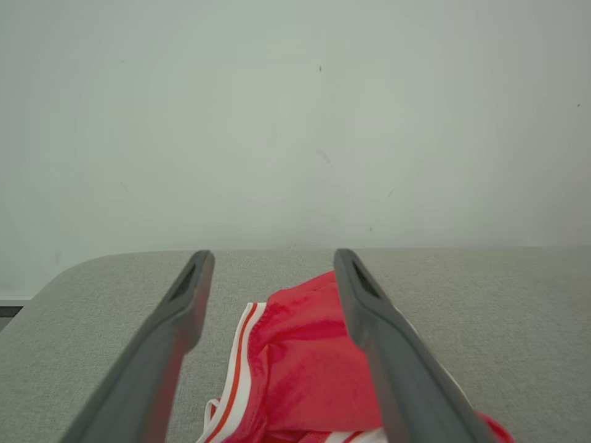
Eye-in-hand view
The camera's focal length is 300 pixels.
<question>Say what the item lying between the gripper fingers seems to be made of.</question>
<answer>It seems to be made of soft, flexible fabric.</answer>
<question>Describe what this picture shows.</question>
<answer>Two grey gripper fingers reach towards a crumpled red garment with white trim and red stripes, lying on a grey surface in front of a pale wall.</answer>
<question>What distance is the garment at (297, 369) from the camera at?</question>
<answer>About 0.194m</answer>
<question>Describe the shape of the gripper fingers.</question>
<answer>Long and tapered with rounded tips</answer>
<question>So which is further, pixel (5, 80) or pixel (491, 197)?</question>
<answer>Pixel (491, 197)</answer>
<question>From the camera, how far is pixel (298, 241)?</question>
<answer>About 0.724m</answer>
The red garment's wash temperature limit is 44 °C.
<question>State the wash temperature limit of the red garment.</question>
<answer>44 °C</answer>
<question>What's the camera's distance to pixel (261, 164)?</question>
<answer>About 0.637m</answer>
